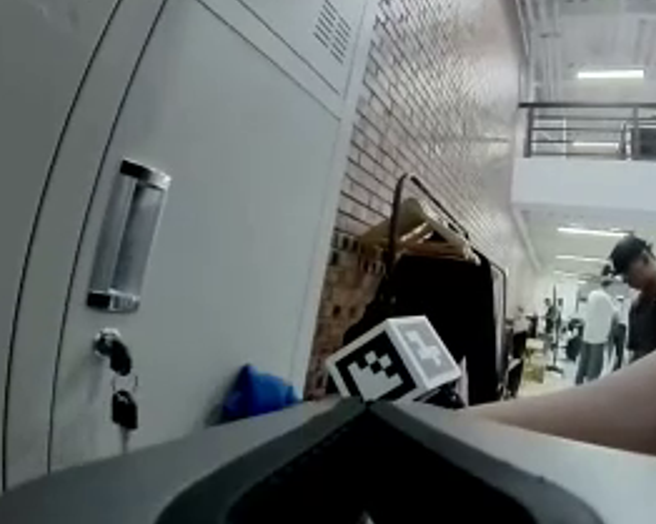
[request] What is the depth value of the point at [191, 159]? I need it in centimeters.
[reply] 29.0 cm
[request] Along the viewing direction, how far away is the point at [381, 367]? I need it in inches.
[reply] 11.5 in
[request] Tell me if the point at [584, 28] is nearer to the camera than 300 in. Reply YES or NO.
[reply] YES
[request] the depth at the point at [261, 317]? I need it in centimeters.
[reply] 38.4 cm
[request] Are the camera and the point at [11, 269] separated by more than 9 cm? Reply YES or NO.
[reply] YES
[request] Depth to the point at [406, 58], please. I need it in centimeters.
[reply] 155.4 cm
